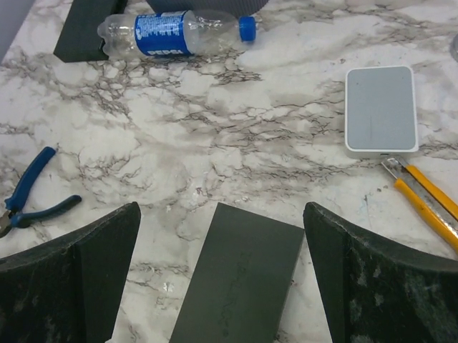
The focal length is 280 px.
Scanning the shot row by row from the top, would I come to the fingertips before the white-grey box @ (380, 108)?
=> no
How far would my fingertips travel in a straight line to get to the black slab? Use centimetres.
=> 16.5
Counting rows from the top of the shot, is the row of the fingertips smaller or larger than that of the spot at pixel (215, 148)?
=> larger
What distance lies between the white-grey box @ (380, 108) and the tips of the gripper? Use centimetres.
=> 24.1
